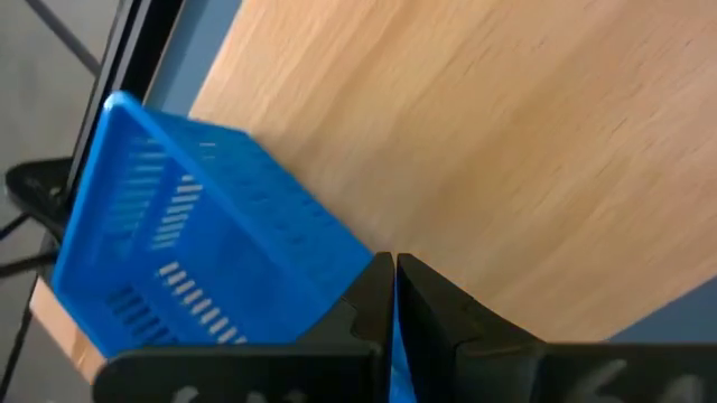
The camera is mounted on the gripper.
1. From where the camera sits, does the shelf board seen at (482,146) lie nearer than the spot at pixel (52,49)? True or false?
True
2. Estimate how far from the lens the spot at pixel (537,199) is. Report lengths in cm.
13.1 cm
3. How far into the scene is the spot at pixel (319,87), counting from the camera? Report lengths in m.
0.156 m
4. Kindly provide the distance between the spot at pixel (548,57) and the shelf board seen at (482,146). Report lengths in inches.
1.4 in
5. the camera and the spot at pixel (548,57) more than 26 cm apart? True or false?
False
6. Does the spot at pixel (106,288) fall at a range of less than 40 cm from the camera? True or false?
True
